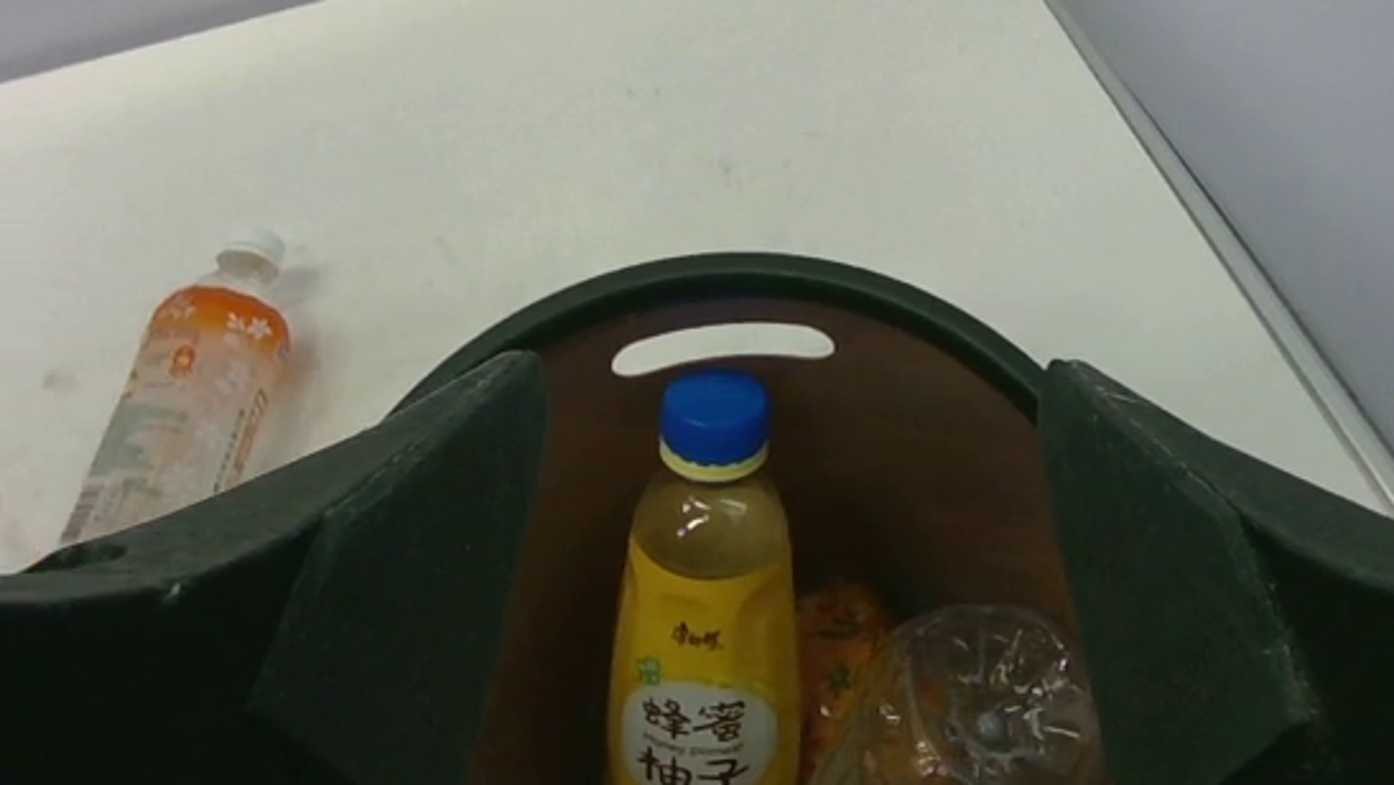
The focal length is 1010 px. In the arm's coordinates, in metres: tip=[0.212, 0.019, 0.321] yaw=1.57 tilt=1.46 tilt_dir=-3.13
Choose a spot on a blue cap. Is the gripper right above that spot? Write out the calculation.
Blue cap: at (717, 411)
Where the gripper would land: (853, 692)
Error right in the picture ≈ -0.032 m
Error up in the picture ≈ 0.052 m
Picture right, in the arm's axes = (cos(yaw), sin(yaw)) = (cos(1.57), sin(1.57)) = (0.001, 1.000)
Picture up, in the arm's axes = (-sin(yaw), cos(yaw)) = (-1.000, 0.001)
Move = error right · picture right + error up · picture up = -0.032 · (0.001, 1.000) + 0.052 · (-1.000, 0.001) = (-0.052, -0.032) m
New position = tip + move = (0.212, 0.019) + (-0.052, -0.032) = (0.160, -0.013) m
Length of the move = √((-0.052)² + (-0.032)²) = 0.061 m
Lined up (within 0.02 m)? 0.061 ≥ 0.02, so no
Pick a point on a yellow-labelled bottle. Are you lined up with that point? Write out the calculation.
Yellow-labelled bottle: at (704, 653)
Where the gripper would land: (853, 692)
Error right in the picture ≈ -0.040 m
Error up in the picture ≈ -0.001 m
Picture right, in the arm's axes = (cos(yaw), sin(yaw)) = (cos(1.57), sin(1.57)) = (0.001, 1.000)
Picture up, in the arm's axes = (-sin(yaw), cos(yaw)) = (-1.000, 0.001)
Move = error right · picture right + error up · picture up = -0.040 · (0.001, 1.000) + (-0.001) · (-1.000, 0.001) = (0.001, -0.040) m
New position = tip + move = (0.212, 0.019) + (0.001, -0.040) = (0.213, -0.021) m
Length of the move = √(0.001² + (-0.040)²) = 0.040 m
Lined up (within 0.02 m)? 0.040 ≥ 0.02, so no
